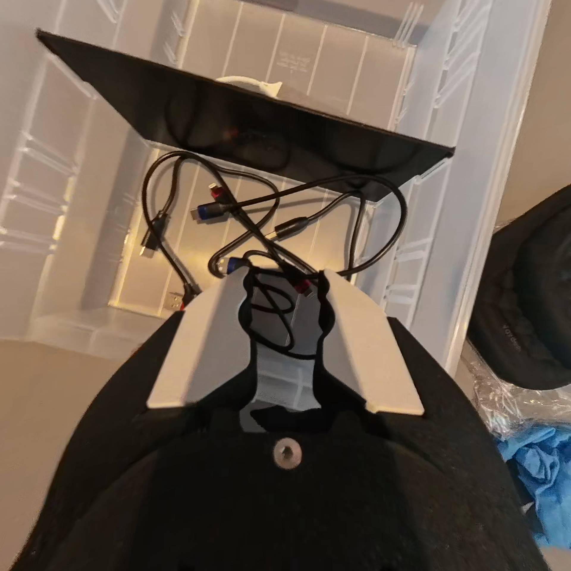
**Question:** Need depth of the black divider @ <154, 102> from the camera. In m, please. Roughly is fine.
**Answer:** The black divider @ <154, 102> has a depth from the camera of 0.13 meters.

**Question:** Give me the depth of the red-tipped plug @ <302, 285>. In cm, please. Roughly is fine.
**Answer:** Seen from the camera, the red-tipped plug @ <302, 285> lies at a depth of 17 centimeters.

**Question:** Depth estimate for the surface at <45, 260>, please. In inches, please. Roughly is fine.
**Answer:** The depth of the surface at <45, 260> is 5 inches.

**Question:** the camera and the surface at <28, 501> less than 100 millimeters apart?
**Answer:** nope

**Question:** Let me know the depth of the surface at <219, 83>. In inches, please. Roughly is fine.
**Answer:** From the viewpoint of this photo, the surface at <219, 83> is 4 inches away.

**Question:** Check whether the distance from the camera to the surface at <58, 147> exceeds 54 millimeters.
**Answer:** yep

